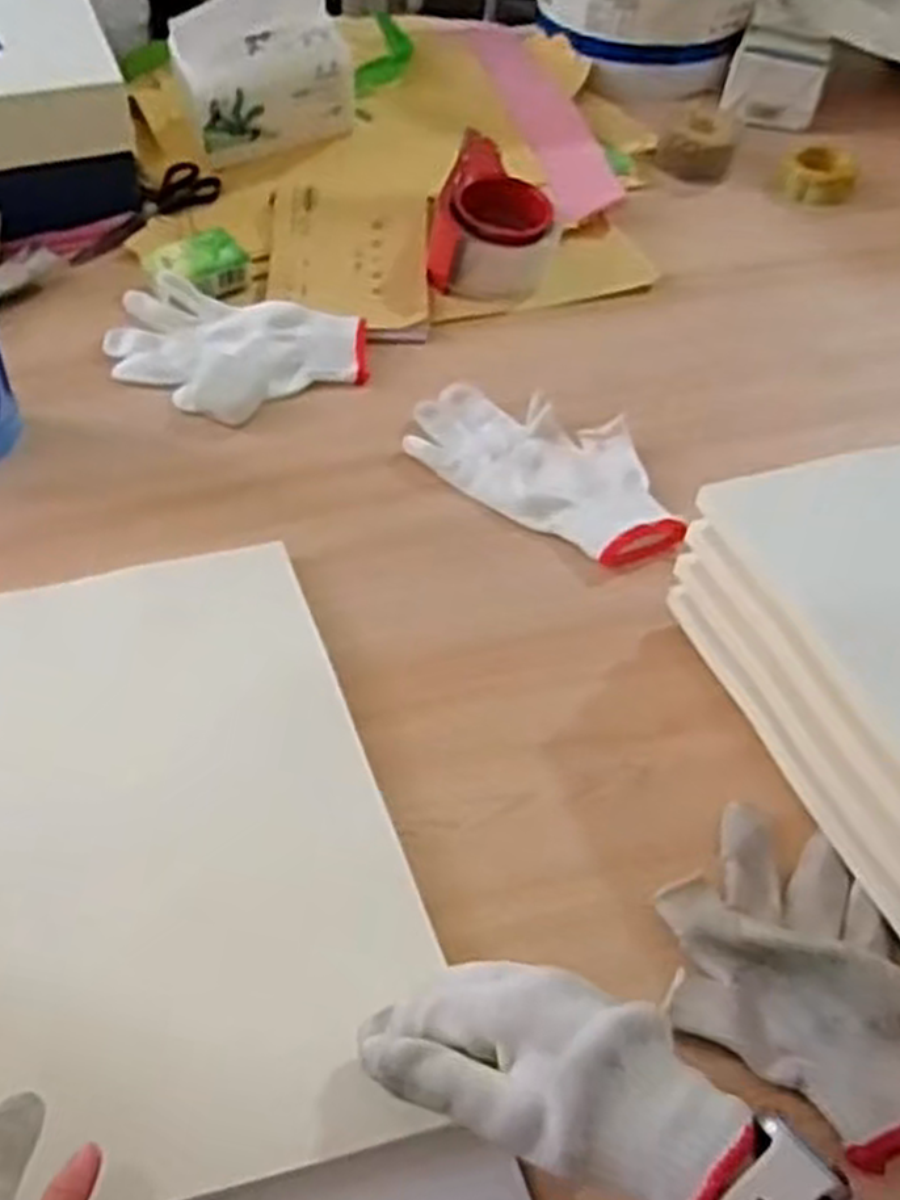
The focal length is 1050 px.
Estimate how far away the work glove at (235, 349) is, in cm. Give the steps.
Edges: (118, 326), (359, 384)
Physical size ~ 18.7 cm
Apparent size = sqrt((359 - 118)**2 + (384 - 326)**2) = 248 px
Depth = focal length * physical size / apparent size = 1050 * 18.7 / 248 = 79.2 cm
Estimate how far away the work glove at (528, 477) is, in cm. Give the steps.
Edges: (417, 405), (685, 532)
Physical size ~ 20.1 cm
Apparent size = sqrt((685 - 417)**2 + (532 - 405)**2) = 297 px
Depth = focal length * physical size / apparent size = 1050 * 20.1 / 297 = 71.1 cm
